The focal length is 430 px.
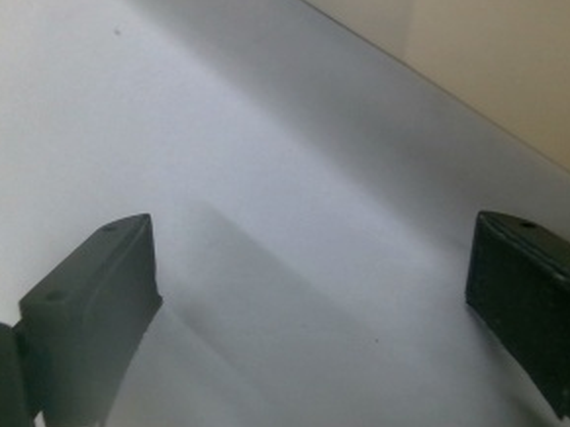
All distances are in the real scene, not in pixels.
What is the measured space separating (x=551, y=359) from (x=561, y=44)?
0.061 metres

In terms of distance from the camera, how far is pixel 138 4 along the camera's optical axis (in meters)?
0.153

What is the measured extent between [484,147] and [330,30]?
6.2 cm

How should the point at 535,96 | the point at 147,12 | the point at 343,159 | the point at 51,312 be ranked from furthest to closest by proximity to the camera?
the point at 147,12
the point at 343,159
the point at 535,96
the point at 51,312

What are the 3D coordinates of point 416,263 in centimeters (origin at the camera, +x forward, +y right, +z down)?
(10.7, 3.3, 1.2)

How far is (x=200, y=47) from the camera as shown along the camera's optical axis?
0.142 metres

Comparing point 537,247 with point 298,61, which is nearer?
point 537,247

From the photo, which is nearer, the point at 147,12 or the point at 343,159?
the point at 343,159

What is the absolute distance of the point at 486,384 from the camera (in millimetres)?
96

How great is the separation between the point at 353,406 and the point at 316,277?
3.1cm

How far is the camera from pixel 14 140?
0.135 metres

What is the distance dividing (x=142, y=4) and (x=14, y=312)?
112 mm

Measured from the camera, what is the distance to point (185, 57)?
5.55 inches

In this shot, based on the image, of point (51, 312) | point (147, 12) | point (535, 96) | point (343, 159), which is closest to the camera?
point (51, 312)

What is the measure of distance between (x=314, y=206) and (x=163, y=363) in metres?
0.055

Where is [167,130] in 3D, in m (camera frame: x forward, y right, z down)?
(0.130, -0.036, -0.026)

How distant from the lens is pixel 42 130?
0.443 feet

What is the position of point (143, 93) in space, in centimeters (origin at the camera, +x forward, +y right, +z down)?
(13.7, -4.6, -3.9)

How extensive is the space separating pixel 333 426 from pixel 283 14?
0.125 meters

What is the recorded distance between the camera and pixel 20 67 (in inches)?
5.77

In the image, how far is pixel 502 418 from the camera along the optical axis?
0.093 meters

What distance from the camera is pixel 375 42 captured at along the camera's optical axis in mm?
128
